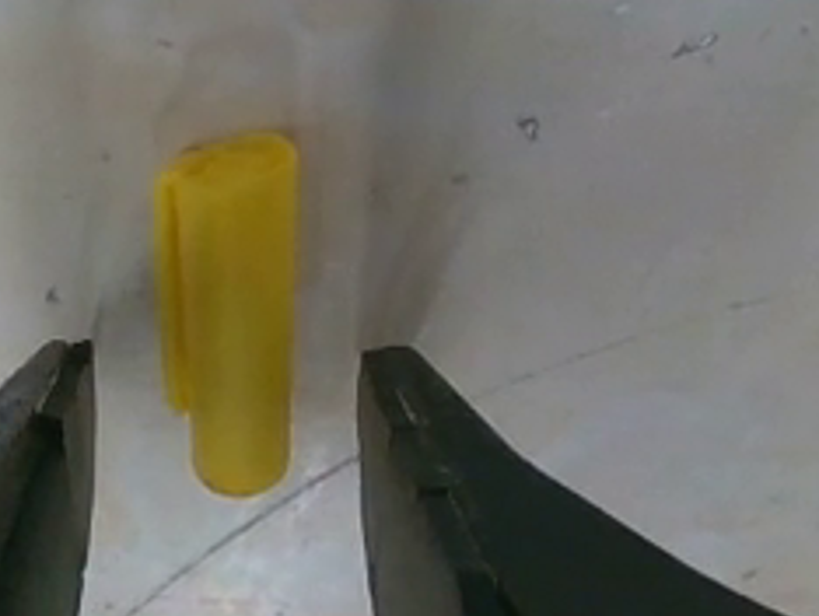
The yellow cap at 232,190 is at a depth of 5.3 inches.
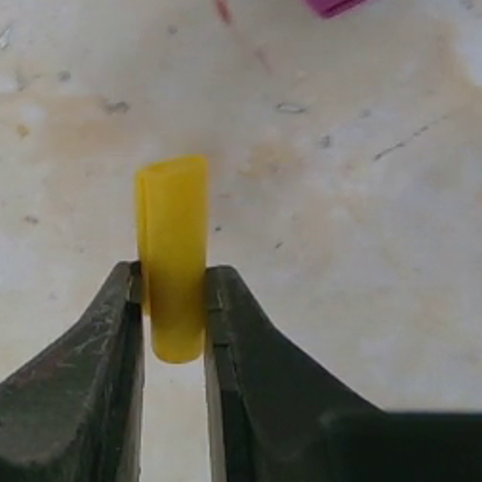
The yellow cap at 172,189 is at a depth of 5.2 inches.
